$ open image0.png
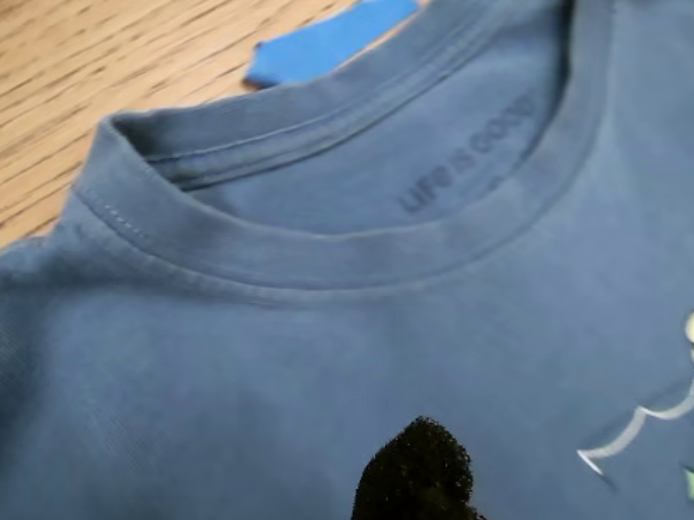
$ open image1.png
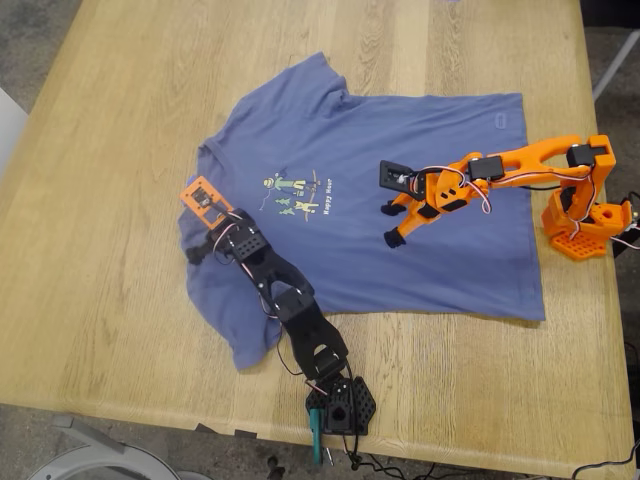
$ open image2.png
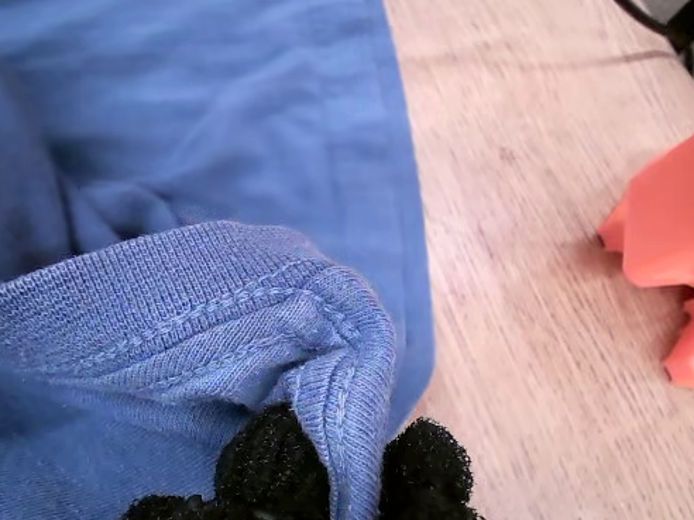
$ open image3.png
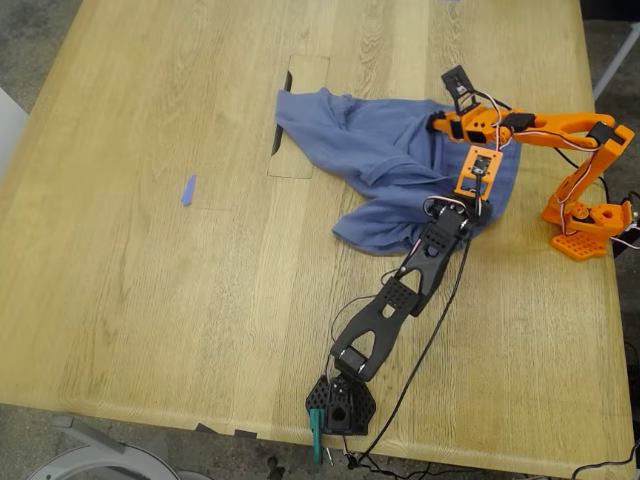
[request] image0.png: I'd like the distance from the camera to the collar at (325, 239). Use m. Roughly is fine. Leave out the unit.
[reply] 0.13
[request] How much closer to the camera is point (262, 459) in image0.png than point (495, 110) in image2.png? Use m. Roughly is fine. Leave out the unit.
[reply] 0.11
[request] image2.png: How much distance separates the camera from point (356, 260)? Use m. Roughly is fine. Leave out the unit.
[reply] 0.19
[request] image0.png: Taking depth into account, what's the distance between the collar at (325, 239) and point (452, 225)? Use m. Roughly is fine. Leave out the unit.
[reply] 0.04
